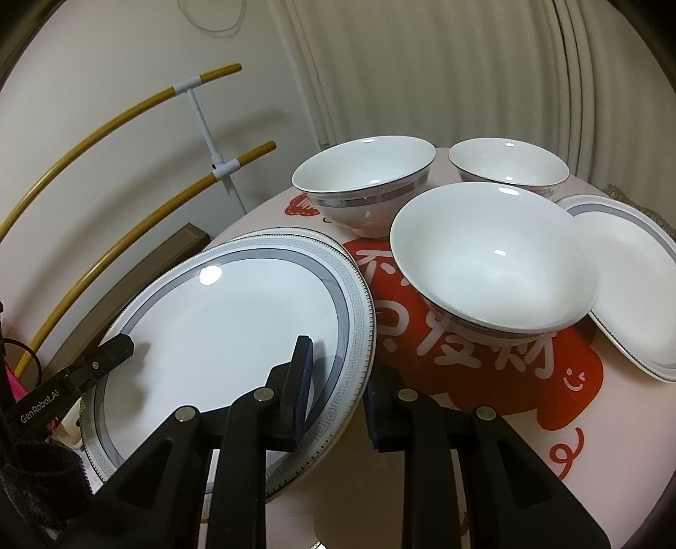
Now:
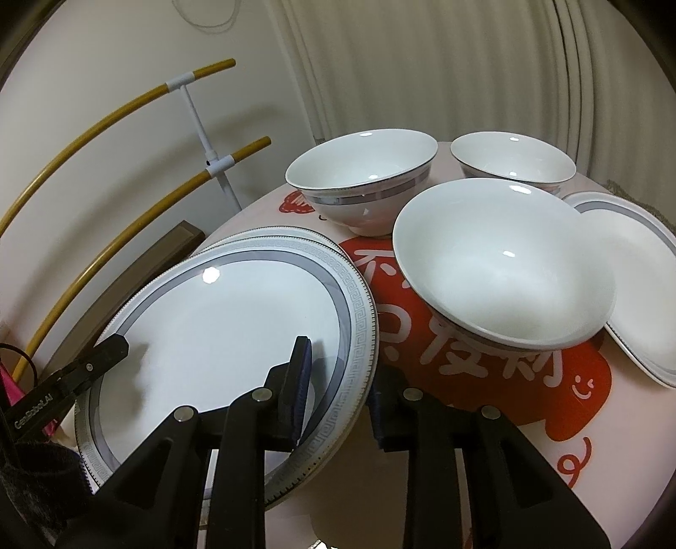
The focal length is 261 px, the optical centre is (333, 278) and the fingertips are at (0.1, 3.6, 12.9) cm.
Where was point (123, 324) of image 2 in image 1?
[127, 324]
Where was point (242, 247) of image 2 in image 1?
[244, 246]
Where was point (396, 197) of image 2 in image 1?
[396, 199]
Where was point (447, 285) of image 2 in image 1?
[443, 282]
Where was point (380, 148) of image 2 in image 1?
[381, 154]
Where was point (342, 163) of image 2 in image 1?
[346, 168]
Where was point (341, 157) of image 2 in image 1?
[345, 163]
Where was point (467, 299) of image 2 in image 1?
[462, 294]
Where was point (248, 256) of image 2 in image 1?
[249, 254]
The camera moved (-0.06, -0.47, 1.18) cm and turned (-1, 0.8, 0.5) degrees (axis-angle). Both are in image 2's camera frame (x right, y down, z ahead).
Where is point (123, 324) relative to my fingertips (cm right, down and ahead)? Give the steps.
Match in image 1: (127, 324)
Lens distortion: too large to triangulate
Depth by eye ≈ 16.3 cm
Right of the camera ≈ -17.6 cm
Down from the camera ≈ 3.9 cm
From the fingertips = (right, down, depth) − fingertips = (-17.6, 3.9, 16.3) − (0.1, 3.6, 12.9) = (-17.7, 0.3, 3.4) cm
Is that point where the fingertips would close? no
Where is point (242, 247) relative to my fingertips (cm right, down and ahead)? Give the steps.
Match in image 1: (244, 246)
Lens distortion: small
Without the rotation = (244, 246) rotated by (1, -0.8, -0.5) degrees = (239, 242)
Parallax in y = 242 − 247 = -5 px, too small to triangulate
Depth by eye ≈ 19.1 cm
Right of the camera ≈ -7.0 cm
Down from the camera ≈ -2.3 cm
From the fingertips = (right, down, depth) − fingertips = (-7.0, -2.3, 19.1) − (0.1, 3.6, 12.9) = (-7.1, -5.9, 6.2) cm
Is that point where the fingertips would close? no
